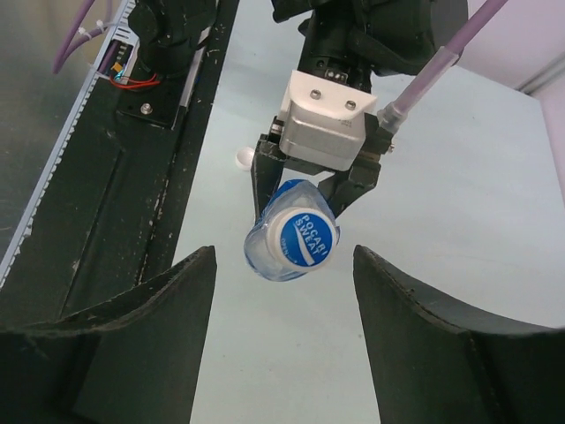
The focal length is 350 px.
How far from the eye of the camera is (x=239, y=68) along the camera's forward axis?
0.54 m

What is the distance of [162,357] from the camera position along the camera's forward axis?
3.41 inches

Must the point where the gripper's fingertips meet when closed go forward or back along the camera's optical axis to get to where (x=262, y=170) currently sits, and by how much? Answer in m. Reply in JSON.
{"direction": "forward", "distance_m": 0.108}

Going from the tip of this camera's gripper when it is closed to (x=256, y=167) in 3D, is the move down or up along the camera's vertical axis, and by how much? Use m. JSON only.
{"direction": "up", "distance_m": 0.051}

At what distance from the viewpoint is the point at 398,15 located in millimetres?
217

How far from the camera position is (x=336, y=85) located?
0.19 metres

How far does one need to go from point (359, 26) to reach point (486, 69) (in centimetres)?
72.6

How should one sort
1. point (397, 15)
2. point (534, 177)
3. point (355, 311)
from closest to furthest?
point (397, 15)
point (355, 311)
point (534, 177)

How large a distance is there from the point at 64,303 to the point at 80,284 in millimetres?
23

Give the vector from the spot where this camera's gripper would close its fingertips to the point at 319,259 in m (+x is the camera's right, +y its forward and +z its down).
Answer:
(0.016, 0.004, 0.003)

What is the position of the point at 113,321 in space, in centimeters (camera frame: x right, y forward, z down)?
(-3.6, 7.2, 2.2)

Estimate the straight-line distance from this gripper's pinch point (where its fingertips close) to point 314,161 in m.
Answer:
0.07

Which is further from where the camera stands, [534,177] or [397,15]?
[534,177]

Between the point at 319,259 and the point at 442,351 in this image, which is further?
the point at 319,259

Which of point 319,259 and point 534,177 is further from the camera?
point 534,177

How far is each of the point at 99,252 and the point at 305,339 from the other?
0.26 meters

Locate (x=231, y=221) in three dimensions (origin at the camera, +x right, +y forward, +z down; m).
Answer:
(-0.070, 0.442, 0.009)

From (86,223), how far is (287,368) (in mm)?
281

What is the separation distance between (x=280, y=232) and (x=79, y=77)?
0.43m

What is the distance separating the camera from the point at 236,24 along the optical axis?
0.57 metres

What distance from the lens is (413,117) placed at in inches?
24.66

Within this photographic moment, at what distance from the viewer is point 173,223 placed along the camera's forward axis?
0.42 meters

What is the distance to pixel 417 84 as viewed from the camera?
0.17 metres

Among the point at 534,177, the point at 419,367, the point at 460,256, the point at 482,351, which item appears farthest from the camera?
the point at 534,177

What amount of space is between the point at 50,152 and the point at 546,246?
0.79m

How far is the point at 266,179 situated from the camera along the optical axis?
267 mm

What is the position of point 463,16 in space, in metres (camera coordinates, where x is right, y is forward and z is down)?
(0.120, 0.231, -0.134)
